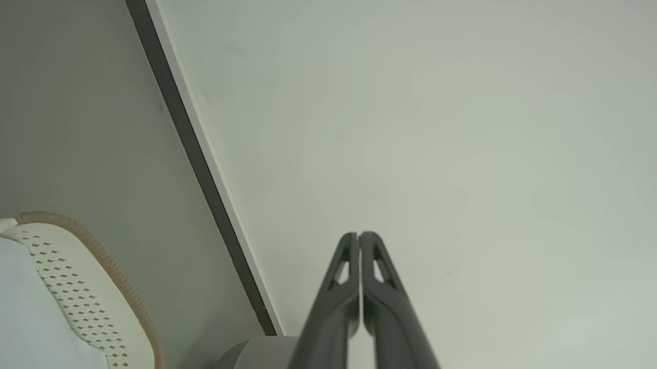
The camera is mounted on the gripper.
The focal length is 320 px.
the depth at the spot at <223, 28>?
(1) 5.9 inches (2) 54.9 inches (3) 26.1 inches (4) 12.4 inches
(3)
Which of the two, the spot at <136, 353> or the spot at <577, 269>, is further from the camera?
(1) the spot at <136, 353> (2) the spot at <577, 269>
(2)
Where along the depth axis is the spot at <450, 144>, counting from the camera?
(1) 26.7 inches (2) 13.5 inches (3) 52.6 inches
(1)
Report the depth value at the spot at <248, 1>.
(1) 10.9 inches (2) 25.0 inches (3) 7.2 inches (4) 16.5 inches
(2)
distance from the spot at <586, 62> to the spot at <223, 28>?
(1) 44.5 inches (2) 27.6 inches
(2)
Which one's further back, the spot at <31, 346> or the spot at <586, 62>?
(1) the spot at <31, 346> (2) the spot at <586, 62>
(2)
